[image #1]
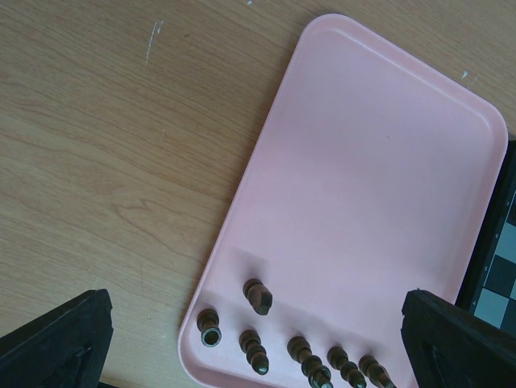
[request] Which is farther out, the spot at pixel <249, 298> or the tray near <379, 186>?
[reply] the tray near <379, 186>
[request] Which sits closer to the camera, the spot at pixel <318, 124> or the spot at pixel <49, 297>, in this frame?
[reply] the spot at pixel <49, 297>
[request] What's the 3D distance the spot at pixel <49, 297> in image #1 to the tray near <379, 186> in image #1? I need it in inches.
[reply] 11 in
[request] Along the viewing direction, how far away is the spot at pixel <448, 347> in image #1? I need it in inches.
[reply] 3 in
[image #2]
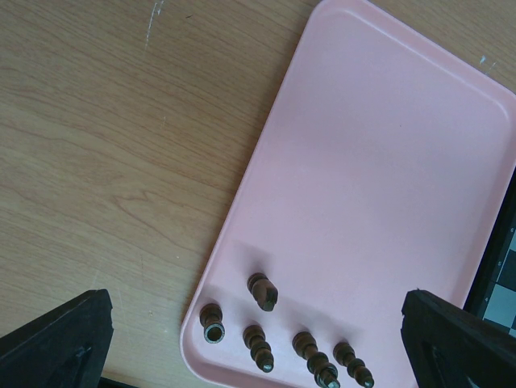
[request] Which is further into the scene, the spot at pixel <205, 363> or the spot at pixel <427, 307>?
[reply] the spot at pixel <205, 363>
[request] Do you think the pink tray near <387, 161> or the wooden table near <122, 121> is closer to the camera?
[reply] the wooden table
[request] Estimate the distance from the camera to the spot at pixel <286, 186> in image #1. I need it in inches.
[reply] 10 in
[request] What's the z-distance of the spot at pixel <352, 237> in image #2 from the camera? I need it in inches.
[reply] 10 in
